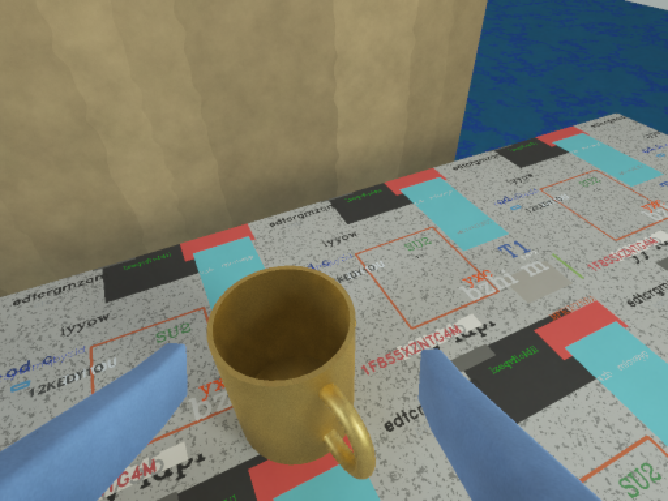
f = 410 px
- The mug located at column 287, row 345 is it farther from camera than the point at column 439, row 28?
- no
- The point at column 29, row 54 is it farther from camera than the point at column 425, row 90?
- no
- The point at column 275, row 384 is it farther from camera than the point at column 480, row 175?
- no
